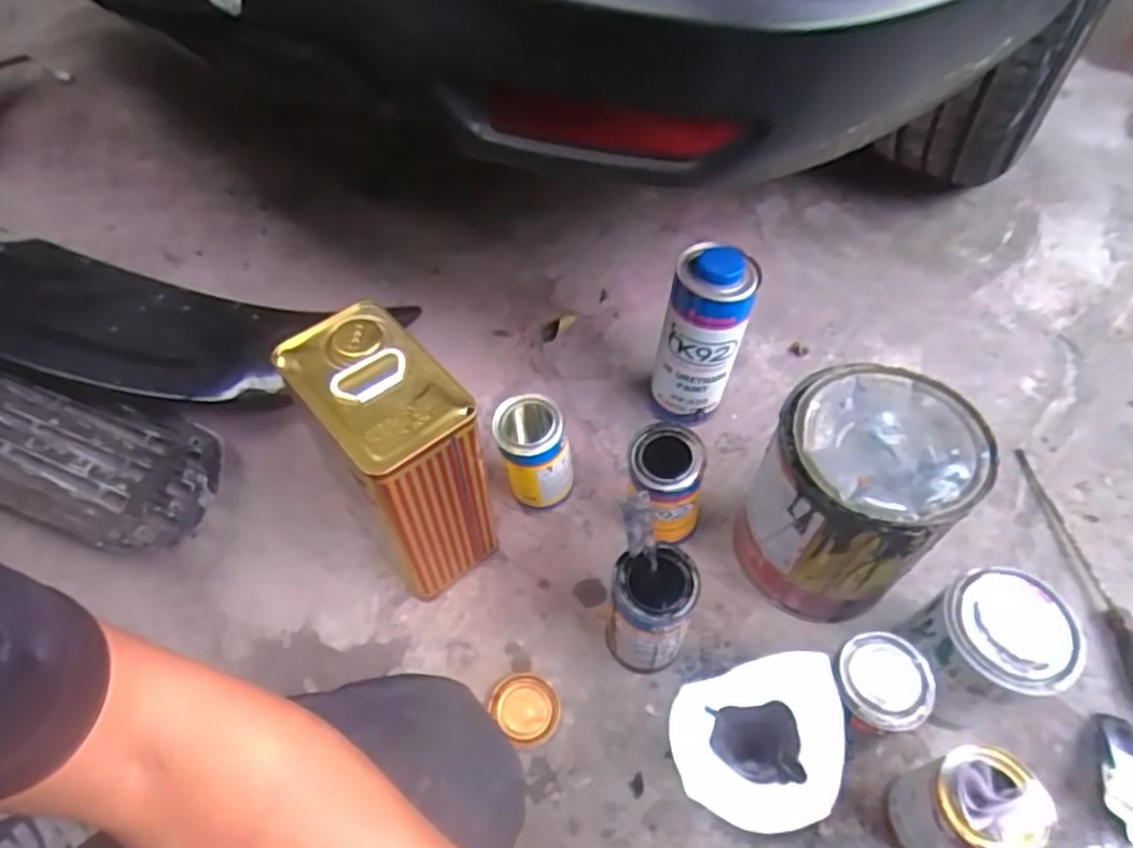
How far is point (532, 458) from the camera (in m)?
0.710
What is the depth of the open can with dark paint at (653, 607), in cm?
64.5
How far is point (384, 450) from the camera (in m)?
0.627
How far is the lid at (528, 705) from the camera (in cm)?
66.0
